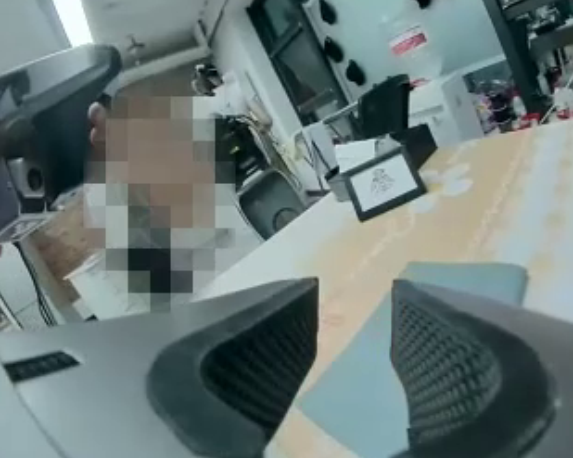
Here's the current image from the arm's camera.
ok so the notebook at pixel (483,280) and point (277,82), which one is further away from the camera in this shot -> Point (277,82).
the camera and point (314,84) more than 90 inches apart? (yes/no) -> Yes.
Identify the one closer to the camera: point (260,89) or point (466,214). -> Point (466,214).
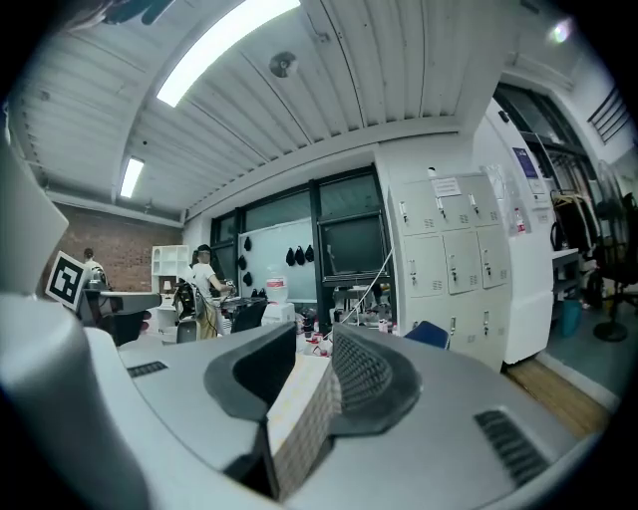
ok so point (334,305) and point (234,271), which one is further away from the camera in this shot -> Point (234,271).
the camera and point (188,196) more than 50 inches apart? (yes/no) -> Yes.
Identify the one closer to the camera: point (401,268) or point (436,305). -> Point (436,305).
